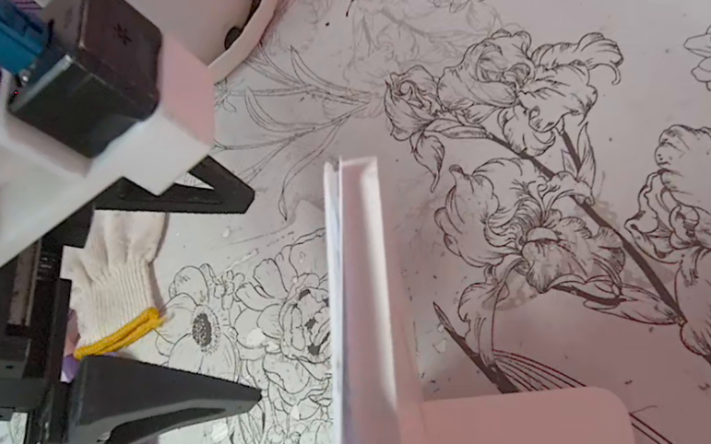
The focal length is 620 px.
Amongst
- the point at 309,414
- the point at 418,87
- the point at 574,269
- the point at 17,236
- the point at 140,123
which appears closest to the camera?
the point at 140,123

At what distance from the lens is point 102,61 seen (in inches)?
5.96

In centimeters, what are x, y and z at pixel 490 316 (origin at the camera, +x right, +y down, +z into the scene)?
(7.1, 4.8, 33.1)

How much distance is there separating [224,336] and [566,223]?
216 mm

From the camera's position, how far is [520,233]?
344 mm

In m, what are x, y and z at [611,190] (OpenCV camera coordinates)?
(0.135, -0.015, 0.335)

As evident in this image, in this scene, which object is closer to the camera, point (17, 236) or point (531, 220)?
point (17, 236)

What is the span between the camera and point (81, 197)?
0.181 metres

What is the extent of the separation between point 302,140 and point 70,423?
27.1 cm

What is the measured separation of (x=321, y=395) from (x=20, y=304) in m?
0.189

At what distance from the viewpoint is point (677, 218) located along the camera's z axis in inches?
12.41

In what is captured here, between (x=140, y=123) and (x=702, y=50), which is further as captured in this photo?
(x=702, y=50)

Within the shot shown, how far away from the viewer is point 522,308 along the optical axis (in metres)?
0.326

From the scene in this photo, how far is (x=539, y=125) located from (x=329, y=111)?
0.144 metres

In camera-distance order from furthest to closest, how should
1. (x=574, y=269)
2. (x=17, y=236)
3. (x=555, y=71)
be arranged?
(x=555, y=71) → (x=574, y=269) → (x=17, y=236)

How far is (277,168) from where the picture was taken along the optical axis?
436mm

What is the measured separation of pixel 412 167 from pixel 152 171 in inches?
9.23

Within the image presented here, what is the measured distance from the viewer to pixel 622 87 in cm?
35.7

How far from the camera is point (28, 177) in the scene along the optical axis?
0.193 meters

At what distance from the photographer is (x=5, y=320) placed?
0.191m

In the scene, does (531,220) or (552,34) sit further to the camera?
(552,34)

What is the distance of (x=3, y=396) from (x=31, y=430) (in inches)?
0.84

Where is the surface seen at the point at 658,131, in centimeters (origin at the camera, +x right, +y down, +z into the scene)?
(16.0, -4.4, 33.9)
